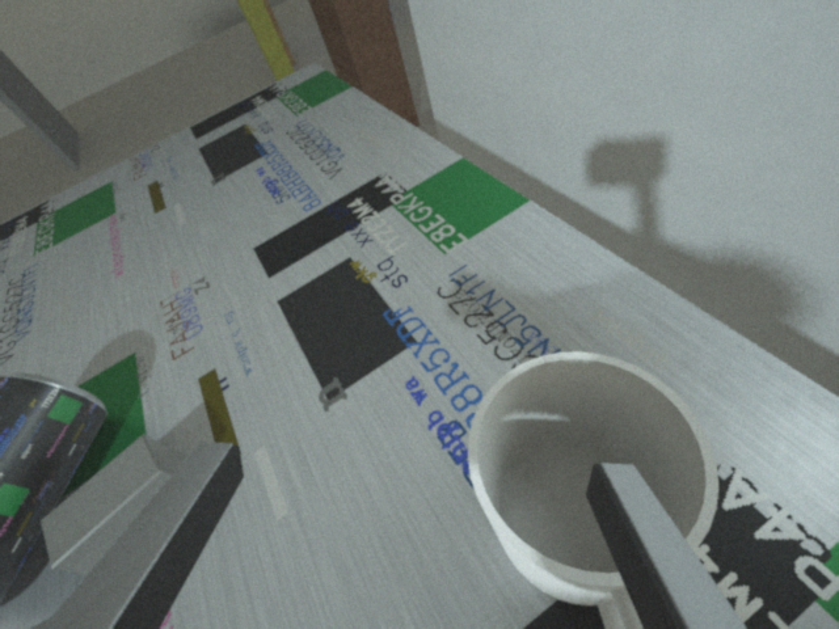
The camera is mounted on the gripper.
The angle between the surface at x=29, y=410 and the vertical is 42°.
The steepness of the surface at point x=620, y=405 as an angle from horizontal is 90°.
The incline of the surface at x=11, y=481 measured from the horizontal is 69°.
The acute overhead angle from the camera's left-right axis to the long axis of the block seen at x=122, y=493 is 45°.
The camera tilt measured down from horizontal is 50°.
